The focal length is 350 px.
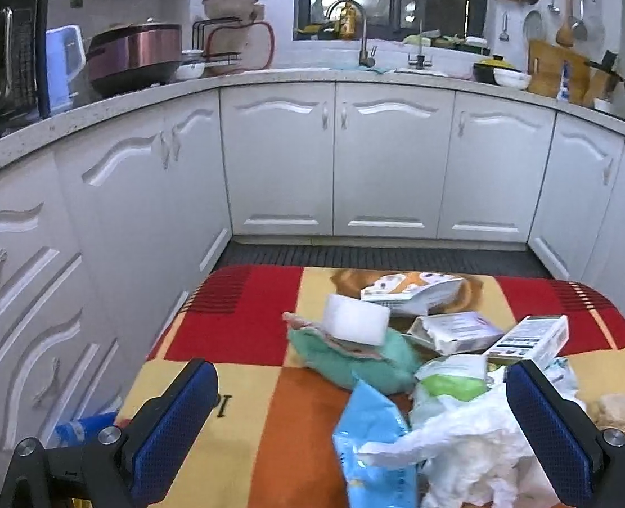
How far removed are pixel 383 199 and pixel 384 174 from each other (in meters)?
0.111

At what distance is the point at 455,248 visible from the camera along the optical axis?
1497 mm

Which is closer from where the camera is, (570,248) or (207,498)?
(207,498)

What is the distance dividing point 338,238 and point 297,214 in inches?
8.23

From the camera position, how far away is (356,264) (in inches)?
55.87

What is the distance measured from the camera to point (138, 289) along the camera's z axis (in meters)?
0.784

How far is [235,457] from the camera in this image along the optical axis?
23.8 centimetres

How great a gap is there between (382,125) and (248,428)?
122.5 cm

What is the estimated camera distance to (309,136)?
4.286 feet

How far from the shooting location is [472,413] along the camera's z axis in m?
0.171

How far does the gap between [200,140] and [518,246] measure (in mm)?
1456

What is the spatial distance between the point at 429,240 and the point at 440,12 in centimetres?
132.4

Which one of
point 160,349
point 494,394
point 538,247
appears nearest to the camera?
point 494,394

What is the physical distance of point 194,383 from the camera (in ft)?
0.303

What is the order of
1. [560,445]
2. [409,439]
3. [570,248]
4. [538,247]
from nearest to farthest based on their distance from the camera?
[560,445] → [409,439] → [570,248] → [538,247]

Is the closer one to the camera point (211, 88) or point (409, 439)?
point (409, 439)

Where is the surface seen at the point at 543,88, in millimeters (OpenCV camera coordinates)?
(999, -770, 1172)

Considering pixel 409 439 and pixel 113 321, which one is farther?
pixel 113 321

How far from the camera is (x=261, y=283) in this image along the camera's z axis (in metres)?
0.442

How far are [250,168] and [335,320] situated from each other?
1.252 metres

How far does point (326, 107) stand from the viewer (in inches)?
48.87

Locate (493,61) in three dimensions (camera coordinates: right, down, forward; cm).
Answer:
(84.3, -96.9, 133.9)

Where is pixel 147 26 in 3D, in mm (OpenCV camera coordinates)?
(-533, -692, 804)
